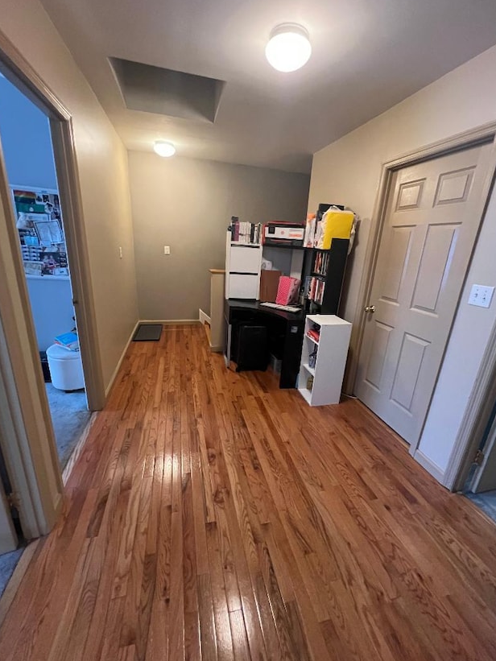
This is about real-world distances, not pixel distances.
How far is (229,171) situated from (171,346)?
8.59ft

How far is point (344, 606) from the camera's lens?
109cm

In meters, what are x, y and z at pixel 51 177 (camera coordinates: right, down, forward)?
(-1.69, -1.32, 2.30)

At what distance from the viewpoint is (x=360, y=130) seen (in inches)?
90.4

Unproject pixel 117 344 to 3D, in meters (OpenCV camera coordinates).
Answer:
(-1.37, 0.15, 2.84)

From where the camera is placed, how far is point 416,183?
1886mm

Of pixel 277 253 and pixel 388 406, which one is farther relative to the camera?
pixel 277 253

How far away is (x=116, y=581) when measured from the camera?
3.67ft

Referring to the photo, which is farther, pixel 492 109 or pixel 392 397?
pixel 392 397

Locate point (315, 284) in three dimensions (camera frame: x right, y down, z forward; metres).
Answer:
(0.67, -0.46, 2.65)

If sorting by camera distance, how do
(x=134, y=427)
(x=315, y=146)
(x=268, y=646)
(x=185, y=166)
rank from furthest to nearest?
1. (x=185, y=166)
2. (x=315, y=146)
3. (x=134, y=427)
4. (x=268, y=646)

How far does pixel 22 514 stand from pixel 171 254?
3.44m

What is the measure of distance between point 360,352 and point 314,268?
926 mm

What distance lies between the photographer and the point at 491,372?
141 cm

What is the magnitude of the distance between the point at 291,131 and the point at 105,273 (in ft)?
7.16

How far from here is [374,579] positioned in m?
1.18

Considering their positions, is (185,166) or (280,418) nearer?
(280,418)

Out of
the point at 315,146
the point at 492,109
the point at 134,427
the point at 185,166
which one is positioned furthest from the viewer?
the point at 185,166

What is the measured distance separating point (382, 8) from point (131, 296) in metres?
3.46

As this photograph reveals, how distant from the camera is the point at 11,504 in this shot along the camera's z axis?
1196 millimetres

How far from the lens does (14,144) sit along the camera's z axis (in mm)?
2197

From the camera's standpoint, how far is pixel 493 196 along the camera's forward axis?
139 centimetres

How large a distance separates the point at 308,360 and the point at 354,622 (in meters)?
1.79
